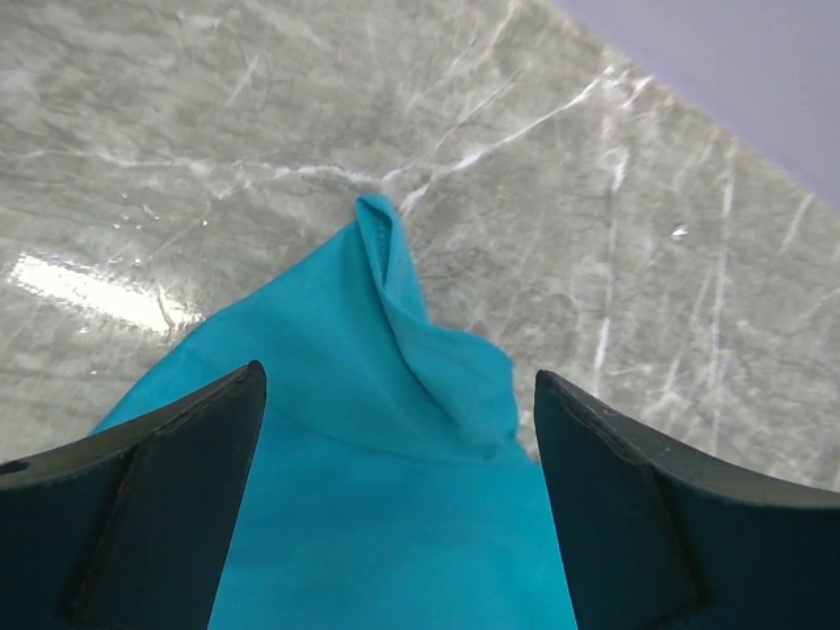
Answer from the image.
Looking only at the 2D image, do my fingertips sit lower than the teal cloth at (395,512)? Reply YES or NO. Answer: NO
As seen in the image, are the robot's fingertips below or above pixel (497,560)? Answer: above
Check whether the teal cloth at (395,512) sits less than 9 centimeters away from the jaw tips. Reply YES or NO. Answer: NO
